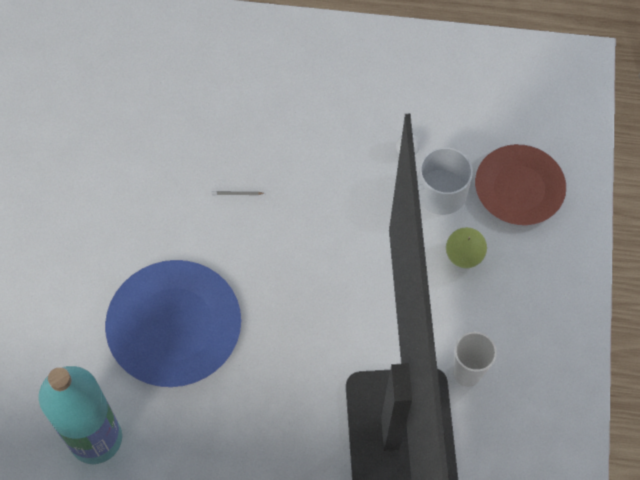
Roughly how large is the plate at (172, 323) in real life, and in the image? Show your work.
True size ≈ 22.7 cm
Opposite edges: (105, 323), (240, 323)
Apparent size = 240 - 105 = 135 px
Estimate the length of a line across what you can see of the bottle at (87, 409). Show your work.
True size ≈ 8.4 cm
Opposite edges: (57, 431), (105, 397)
Apparent size = √((105 - 57)² + (431 - 397)²) = 59 px
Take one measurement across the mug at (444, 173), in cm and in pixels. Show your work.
True size ≈ 11.7 cm
Opposite edges: (435, 213), (451, 148)
Apparent size = √((451 - 435)² + (213 - 148)²) = 67 px
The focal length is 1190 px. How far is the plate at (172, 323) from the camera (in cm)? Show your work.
Distance from the camera = focal length · true size / apparent size = 1190 · 22.7 / 135 = 200.1 cm
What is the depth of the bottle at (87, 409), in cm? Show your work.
Distance from the camera = focal length · true size / apparent size = 1190 · 8.4 / 59 = 169.4 cm
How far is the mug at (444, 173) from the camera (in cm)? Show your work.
Distance from the camera = focal length · true size / apparent size = 1190 · 11.7 / 67 = 207.8 cm
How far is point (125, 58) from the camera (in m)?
2.248
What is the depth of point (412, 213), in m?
1.568
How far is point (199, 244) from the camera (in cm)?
208.8
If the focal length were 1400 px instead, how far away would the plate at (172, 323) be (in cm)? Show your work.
Distance from the camera = focal length · true size / apparent size = 1400 · 22.7 / 135 = 235.4 cm
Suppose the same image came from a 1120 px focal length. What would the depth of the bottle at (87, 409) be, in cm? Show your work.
Distance from the camera = focal length · true size / apparent size = 1120 · 8.4 / 59 = 159.5 cm
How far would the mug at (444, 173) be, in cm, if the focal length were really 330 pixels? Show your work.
Distance from the camera = focal length · true size / apparent size = 330 · 11.7 / 67 = 57.6 cm
